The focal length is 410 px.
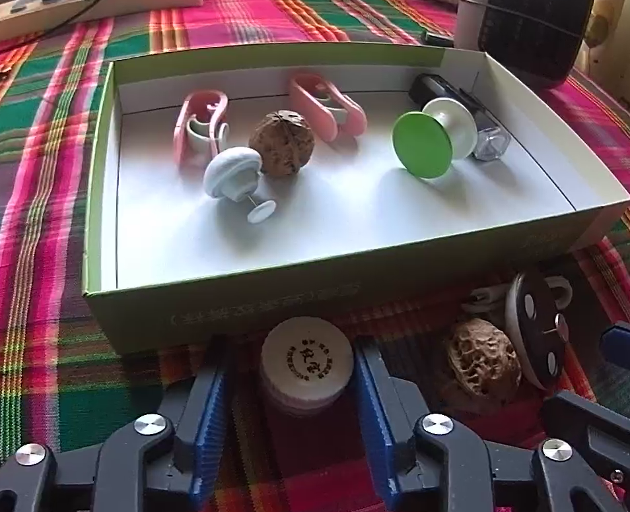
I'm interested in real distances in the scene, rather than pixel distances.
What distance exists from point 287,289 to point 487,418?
0.084 m

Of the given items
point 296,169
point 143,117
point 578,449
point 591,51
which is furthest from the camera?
point 591,51

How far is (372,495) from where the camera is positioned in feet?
0.349

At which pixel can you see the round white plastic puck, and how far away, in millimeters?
(306, 362), 114 millimeters

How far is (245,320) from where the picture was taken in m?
0.123

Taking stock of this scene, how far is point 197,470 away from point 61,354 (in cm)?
7.8

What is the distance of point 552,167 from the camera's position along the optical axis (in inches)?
8.37

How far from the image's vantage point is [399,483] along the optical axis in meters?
0.071

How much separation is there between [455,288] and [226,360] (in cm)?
9.5

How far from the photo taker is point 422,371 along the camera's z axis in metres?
0.134

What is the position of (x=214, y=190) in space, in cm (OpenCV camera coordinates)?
(-3.9, -2.5, 15.3)

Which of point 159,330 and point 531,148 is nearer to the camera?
point 159,330

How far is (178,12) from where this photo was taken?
310mm

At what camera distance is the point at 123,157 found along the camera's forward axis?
0.576 feet

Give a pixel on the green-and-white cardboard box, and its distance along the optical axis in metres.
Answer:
[263,303], 0.118 metres

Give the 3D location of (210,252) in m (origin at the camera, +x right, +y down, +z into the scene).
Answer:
(-0.039, -0.001, 0.150)

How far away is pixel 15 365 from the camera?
0.110 meters

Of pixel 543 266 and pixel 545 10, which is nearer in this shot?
pixel 543 266

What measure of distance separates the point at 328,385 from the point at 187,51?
0.174 m
